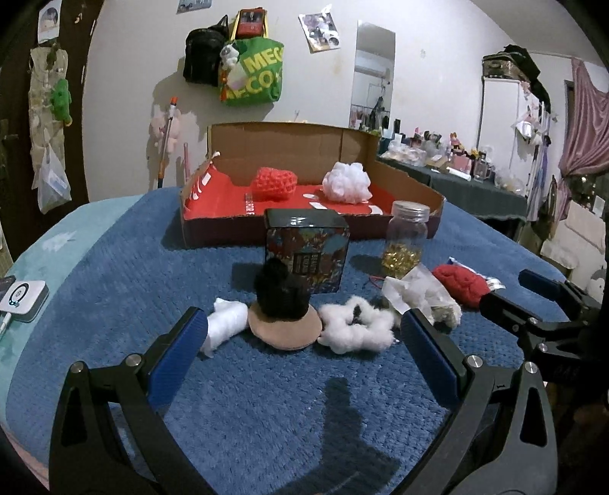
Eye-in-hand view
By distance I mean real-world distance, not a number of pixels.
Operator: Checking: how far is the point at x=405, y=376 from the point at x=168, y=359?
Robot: 6 inches
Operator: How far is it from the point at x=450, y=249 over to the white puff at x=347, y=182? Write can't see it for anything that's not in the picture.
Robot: 8 inches
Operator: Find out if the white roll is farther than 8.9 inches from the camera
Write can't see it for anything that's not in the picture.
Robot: No
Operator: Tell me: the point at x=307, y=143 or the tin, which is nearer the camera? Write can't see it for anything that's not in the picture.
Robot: The tin
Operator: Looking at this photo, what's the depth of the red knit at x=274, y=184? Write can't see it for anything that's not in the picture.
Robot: 15 inches
